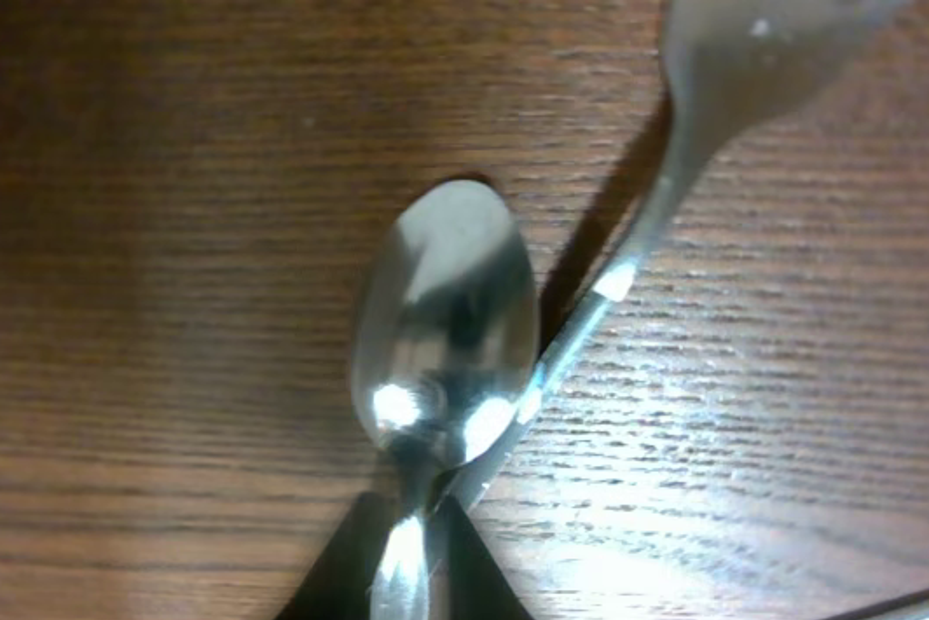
State the up/down offset of the spoon located at [447, 316] from the gripper's pointing line in the gripper frame. Report lengths in cm. up 3.5 centimetres
I need to line up with the spoon located at [447, 316]. How far sideways in cm? right 0.7 centimetres
how far forward along the gripper's axis is the spoon located at [447, 316] relative to the finger tips
Report lengths in cm. 0.7 centimetres
